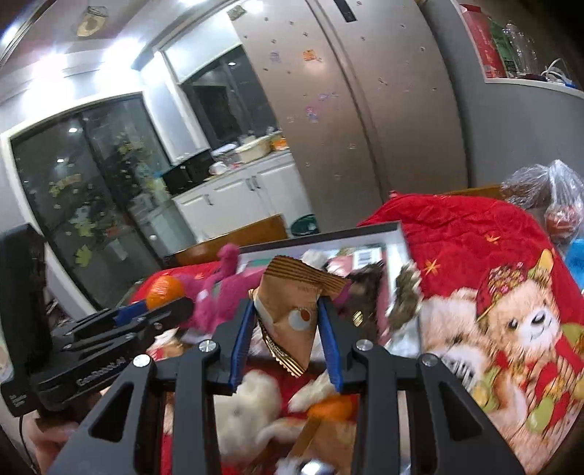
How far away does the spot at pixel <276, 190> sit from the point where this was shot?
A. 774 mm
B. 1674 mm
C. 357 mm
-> B
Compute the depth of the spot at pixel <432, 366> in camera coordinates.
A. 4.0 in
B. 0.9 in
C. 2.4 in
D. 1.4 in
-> C
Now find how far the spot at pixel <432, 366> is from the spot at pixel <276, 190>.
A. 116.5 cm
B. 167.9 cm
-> B
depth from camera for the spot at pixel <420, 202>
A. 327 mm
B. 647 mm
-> A
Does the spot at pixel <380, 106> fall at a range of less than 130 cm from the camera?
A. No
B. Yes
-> B
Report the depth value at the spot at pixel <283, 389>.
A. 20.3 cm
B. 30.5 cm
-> A
